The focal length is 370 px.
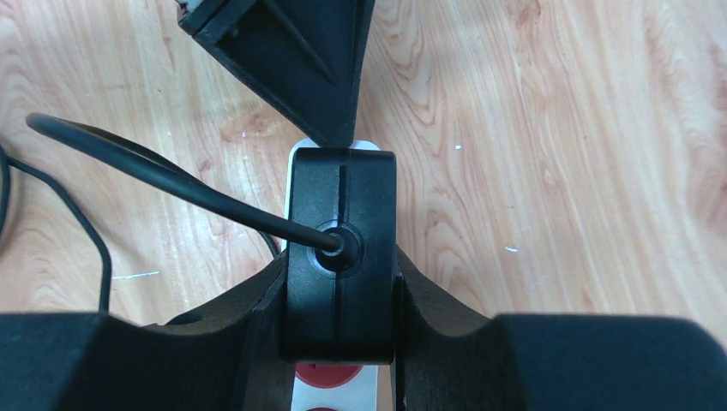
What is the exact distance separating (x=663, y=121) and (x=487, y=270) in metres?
0.142

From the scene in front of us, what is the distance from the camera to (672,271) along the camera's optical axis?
207 millimetres

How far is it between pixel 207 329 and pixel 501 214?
0.178 meters

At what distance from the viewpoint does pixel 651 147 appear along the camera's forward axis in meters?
0.215

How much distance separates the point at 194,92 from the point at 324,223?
0.477 ft

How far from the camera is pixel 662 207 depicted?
8.31 inches

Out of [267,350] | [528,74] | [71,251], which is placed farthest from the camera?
[528,74]

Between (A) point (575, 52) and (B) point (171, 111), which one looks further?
(A) point (575, 52)

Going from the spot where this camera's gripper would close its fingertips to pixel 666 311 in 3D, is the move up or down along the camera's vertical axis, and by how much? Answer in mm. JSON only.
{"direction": "down", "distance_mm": 41}

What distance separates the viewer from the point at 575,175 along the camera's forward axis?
0.210 m

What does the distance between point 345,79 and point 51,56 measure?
17.3cm

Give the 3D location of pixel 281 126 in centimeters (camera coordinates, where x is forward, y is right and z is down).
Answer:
(20.3, -4.3, -4.2)

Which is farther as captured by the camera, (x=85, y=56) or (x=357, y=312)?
(x=85, y=56)

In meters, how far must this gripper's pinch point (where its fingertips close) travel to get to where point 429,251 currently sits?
0.067

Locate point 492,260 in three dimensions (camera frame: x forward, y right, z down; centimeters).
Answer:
(20.1, 7.2, 3.1)

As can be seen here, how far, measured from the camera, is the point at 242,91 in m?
0.204

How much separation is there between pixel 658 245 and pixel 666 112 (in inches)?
3.16

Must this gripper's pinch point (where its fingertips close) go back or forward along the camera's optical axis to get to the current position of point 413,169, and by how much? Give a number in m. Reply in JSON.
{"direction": "forward", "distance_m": 0.056}

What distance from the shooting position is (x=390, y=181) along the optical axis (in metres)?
0.104

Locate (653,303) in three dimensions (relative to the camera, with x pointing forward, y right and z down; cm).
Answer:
(20.4, 16.4, 5.6)

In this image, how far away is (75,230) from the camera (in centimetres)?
18.9

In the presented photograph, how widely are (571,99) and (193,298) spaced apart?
0.239m

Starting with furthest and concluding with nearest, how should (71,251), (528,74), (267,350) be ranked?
(528,74) → (71,251) → (267,350)

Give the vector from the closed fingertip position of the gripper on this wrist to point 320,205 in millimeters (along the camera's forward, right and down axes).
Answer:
(-46, -5, -19)

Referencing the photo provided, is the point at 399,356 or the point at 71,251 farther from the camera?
the point at 71,251

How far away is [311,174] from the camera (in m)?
0.105

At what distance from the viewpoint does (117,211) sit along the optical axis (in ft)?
0.628
